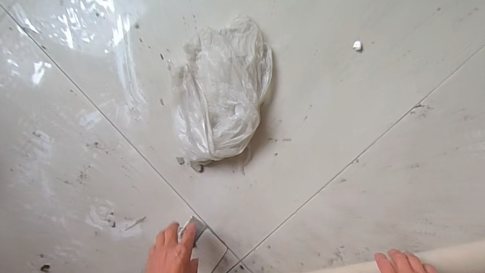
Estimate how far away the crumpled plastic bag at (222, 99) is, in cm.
54.9
